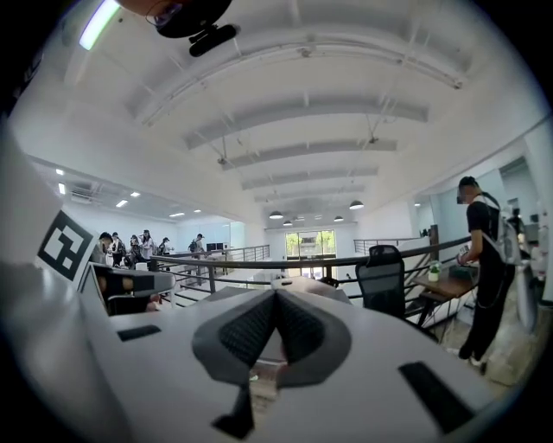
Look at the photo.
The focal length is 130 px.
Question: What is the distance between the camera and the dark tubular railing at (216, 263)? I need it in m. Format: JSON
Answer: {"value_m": 1.464}

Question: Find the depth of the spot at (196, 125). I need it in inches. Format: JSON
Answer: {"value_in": 82.8}

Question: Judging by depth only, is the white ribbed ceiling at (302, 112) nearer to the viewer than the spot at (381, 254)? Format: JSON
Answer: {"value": false}

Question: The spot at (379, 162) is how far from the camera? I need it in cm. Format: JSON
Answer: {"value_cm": 370.8}

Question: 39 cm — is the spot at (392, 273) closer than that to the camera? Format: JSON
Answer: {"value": false}

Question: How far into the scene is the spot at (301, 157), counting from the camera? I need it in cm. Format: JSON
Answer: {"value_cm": 371.2}

